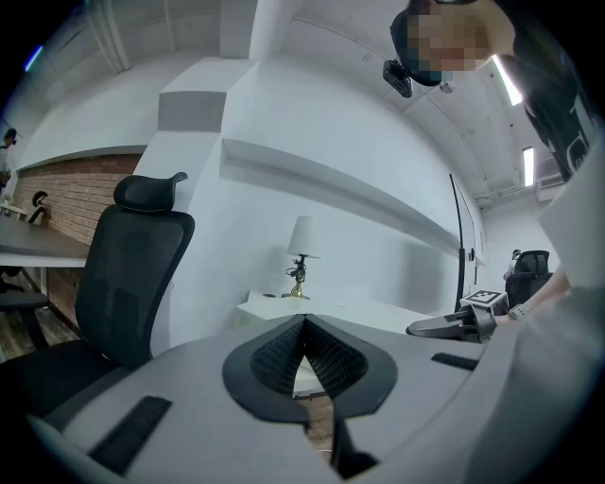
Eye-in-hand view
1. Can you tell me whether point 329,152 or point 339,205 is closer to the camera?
That would be point 329,152.
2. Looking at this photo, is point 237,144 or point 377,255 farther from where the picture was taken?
Point 377,255, by depth.
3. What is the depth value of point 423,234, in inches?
Around 47.2 in.
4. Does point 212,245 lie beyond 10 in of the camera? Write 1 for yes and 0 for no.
1
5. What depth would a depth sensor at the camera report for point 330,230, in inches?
The depth is 34.2 in.
